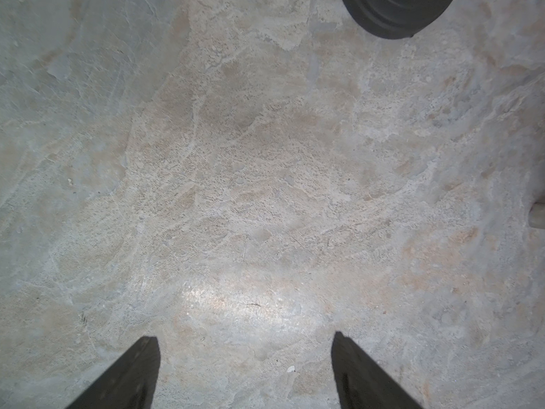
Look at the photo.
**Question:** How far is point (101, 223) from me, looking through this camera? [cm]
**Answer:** I'd say 17.9 cm.

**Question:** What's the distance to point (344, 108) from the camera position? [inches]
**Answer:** Roughly 8.6 in from the viewpoint.

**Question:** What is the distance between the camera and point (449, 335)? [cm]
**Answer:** Roughly 28.7 cm from the viewpoint.

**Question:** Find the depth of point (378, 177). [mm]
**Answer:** It's 236 mm away.

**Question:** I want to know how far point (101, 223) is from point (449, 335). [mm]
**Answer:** Approximately 385 mm.

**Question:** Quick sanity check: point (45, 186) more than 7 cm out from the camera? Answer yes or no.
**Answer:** yes

